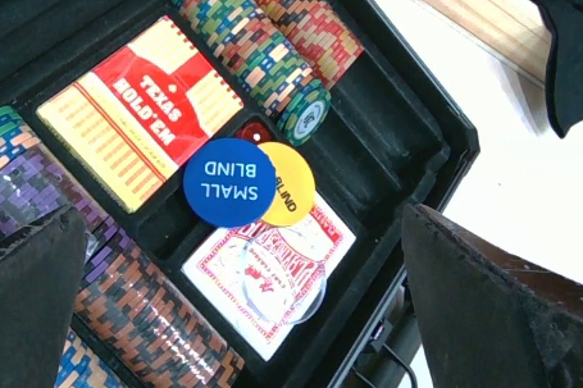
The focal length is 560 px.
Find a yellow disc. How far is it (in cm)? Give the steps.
Location: (295, 188)
Edges: (286, 145), (289, 225)
Span in the image = sqrt((289 - 286)**2 + (225 - 145)**2) = 80 px
Actual span ~ 4.5 cm
Depth = focal length * actual span / span in the image = 560 * 4.5 / 80 = 31.5 cm
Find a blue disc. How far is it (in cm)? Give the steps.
Location: (227, 169)
Edges: (183, 183), (276, 183)
Span in the image = 276 - 183 = 93 px
Actual span ~ 4.8 cm
Depth = focal length * actual span / span in the image = 560 * 4.8 / 93 = 28.9 cm
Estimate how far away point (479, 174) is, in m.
0.434
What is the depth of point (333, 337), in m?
0.281
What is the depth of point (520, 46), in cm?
47.3
